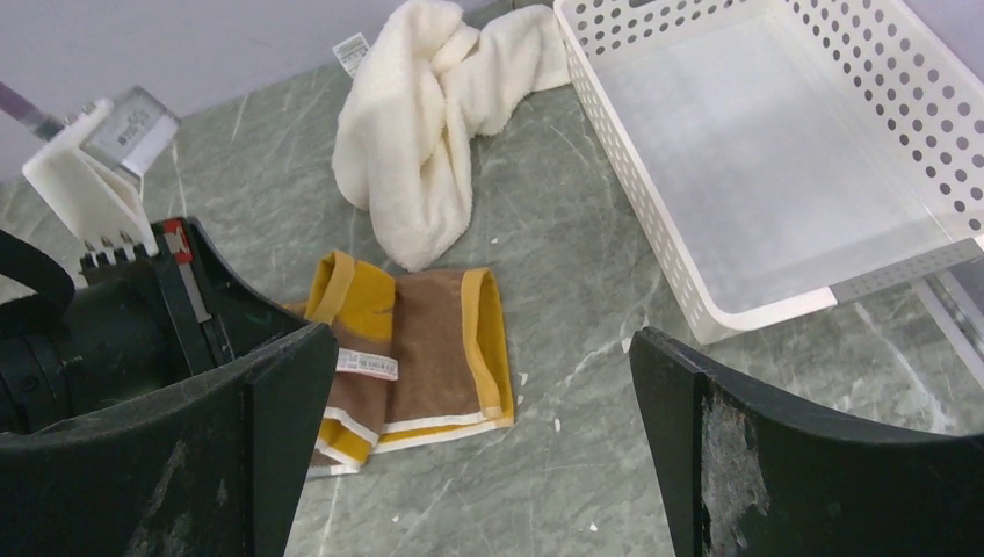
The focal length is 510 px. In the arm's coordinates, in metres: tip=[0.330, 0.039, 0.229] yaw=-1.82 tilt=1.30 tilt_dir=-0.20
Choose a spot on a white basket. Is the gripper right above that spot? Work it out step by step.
White basket: pixel (787, 113)
Where the gripper would land: (556, 433)
Gap right in the picture: about 0.196 m
Gap up in the picture: about 0.239 m
Picture right, in the arm's axes = (cos(yaw), sin(yaw)) = (cos(-1.82), sin(-1.82)) = (-0.247, -0.969)
Picture up, in the arm's axes = (-sin(yaw), cos(yaw)) = (0.969, -0.247)
Move = gap right * picture right + gap up * picture up = 0.196 * (-0.247, -0.969) + 0.239 * (0.969, -0.247) = (0.183, -0.249) m
Target = tip + move = (0.330, 0.039) + (0.183, -0.249) = (0.513, -0.210) m
Distance to move = sqrt(0.183^2 + (-0.249)^2) = 0.309 m
Lined up (within 0.02 m)? 0.309 >= 0.02, so no
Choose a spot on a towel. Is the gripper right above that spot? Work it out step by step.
Towel: pixel (446, 78)
Where the gripper would land: (556, 433)
Gap right in the picture: about -0.075 m
Gap up in the picture: about 0.281 m
Picture right, in the arm's axes = (cos(yaw), sin(yaw)) = (cos(-1.82), sin(-1.82)) = (-0.247, -0.969)
Picture up, in the arm's axes = (-sin(yaw), cos(yaw)) = (0.969, -0.247)
Move = gap right * picture right + gap up * picture up = -0.075 * (-0.247, -0.969) + 0.281 * (0.969, -0.247) = (0.291, 0.003) m
Target = tip + move = (0.330, 0.039) + (0.291, 0.003) = (0.621, 0.042) m
Distance to move = sqrt(0.291^2 + 0.003^2) = 0.291 m
Lined up (within 0.02 m)? 0.291 >= 0.02, so no
